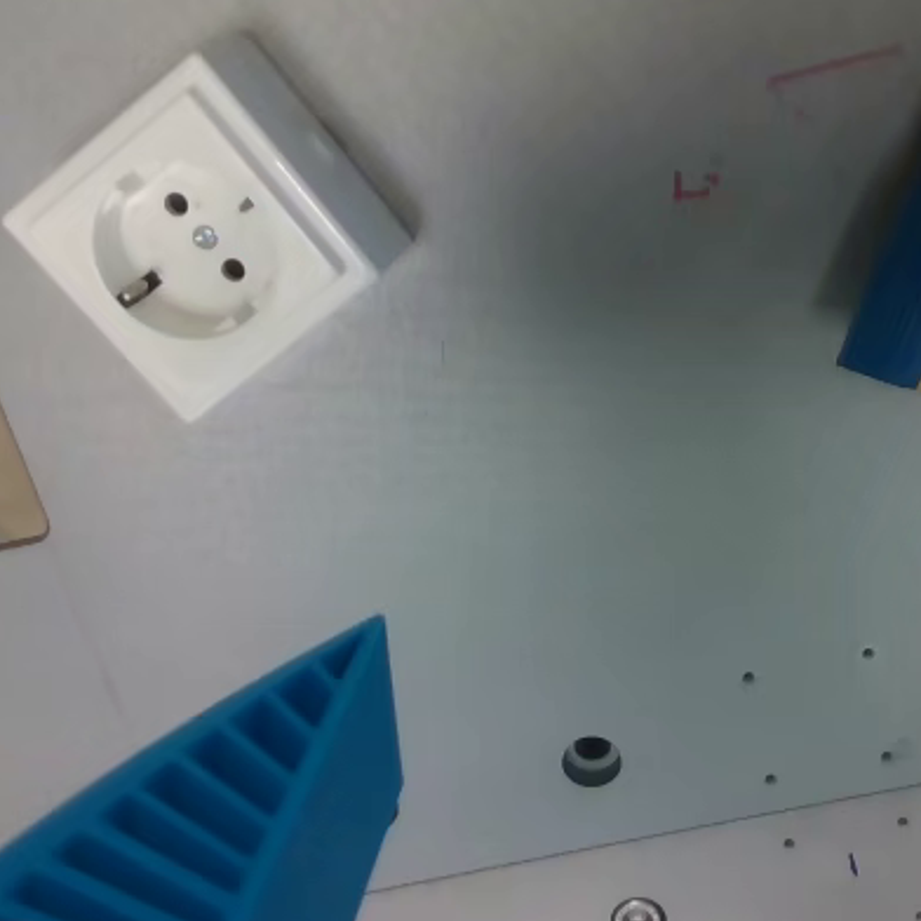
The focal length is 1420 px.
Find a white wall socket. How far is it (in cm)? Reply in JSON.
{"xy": [212, 224], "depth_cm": 33.9}
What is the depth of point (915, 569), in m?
0.41
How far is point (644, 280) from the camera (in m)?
0.38
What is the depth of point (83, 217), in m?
0.33
